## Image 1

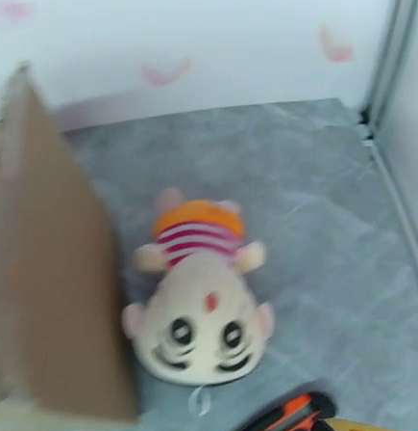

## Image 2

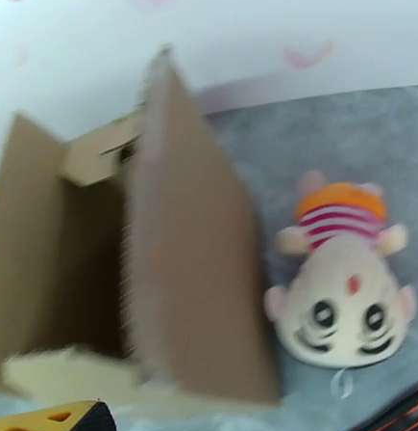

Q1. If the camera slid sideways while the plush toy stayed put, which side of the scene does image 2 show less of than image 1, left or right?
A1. Right.

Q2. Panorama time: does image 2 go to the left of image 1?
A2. Yes.

